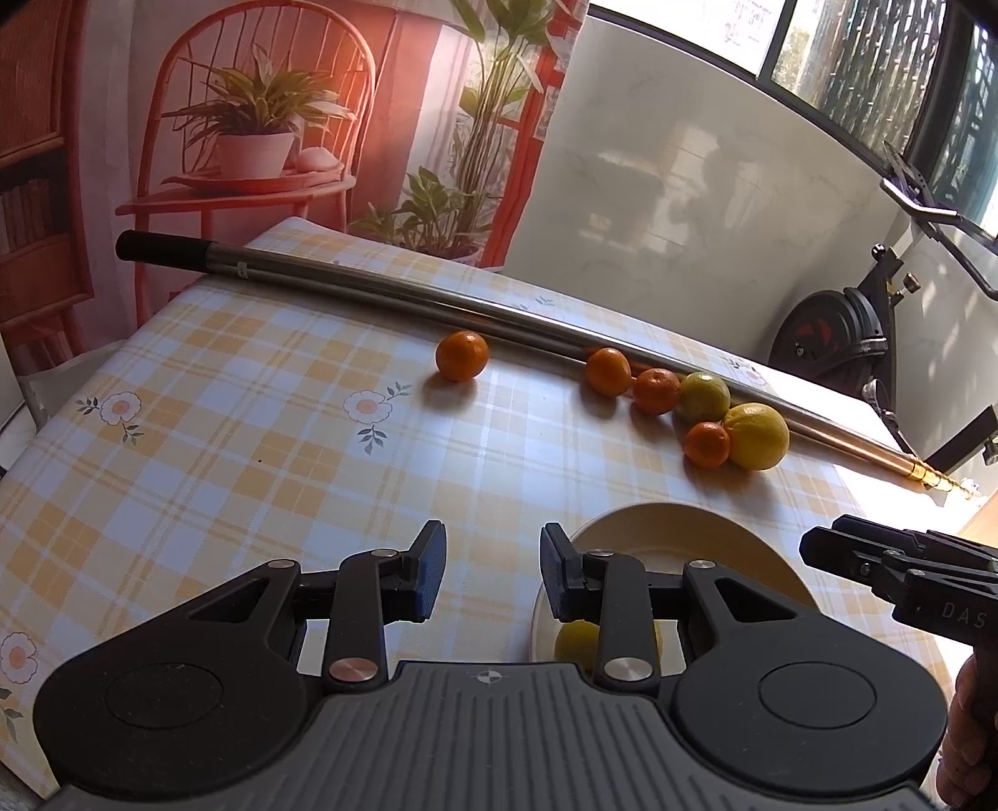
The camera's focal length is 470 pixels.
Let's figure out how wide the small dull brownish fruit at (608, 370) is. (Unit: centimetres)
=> Approximately 4.0 cm.
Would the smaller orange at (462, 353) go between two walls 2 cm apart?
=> No
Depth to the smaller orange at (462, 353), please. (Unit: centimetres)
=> I'd estimate 31.8 cm.
